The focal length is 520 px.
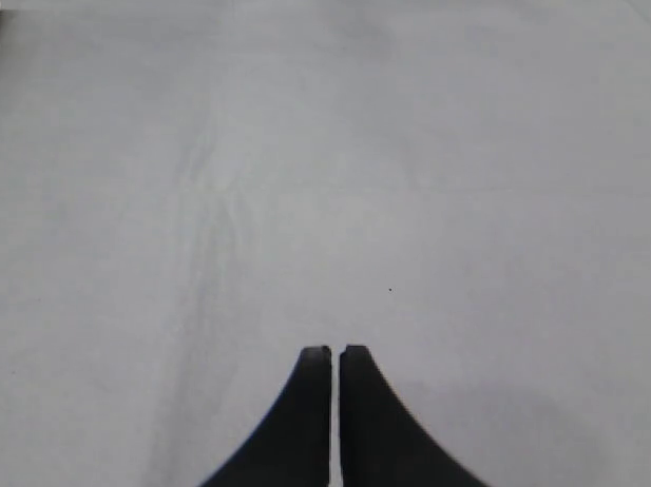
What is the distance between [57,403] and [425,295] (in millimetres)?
171

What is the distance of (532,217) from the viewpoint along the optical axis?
0.299m

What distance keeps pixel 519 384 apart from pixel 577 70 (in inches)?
11.38

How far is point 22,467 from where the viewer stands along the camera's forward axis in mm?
202

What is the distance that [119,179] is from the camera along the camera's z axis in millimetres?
305

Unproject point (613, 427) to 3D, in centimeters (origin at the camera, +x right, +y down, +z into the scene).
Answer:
(12.2, 7.8, 22.1)

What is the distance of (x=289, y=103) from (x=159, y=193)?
0.117 metres

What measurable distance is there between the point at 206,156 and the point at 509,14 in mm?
321

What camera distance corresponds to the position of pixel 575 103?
1.230 ft

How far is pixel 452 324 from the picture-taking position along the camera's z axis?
0.250m

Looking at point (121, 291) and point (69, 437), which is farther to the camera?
point (121, 291)

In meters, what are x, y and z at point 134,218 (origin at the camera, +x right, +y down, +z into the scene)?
(-0.105, -0.014, 0.285)

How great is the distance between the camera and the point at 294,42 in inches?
16.33

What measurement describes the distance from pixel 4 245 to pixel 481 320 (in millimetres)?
245

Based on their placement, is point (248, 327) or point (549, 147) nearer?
point (248, 327)

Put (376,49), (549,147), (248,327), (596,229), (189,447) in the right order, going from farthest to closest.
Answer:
(376,49) → (549,147) → (596,229) → (248,327) → (189,447)

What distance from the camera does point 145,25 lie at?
42.0cm

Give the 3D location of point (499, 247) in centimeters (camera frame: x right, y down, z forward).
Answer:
(9.6, 0.2, 28.3)

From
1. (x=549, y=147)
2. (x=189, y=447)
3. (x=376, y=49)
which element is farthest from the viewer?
(x=376, y=49)

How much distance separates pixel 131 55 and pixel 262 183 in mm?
175

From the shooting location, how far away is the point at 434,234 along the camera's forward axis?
287mm

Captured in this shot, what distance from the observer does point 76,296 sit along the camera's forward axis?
0.252m

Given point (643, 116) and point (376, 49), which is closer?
point (643, 116)
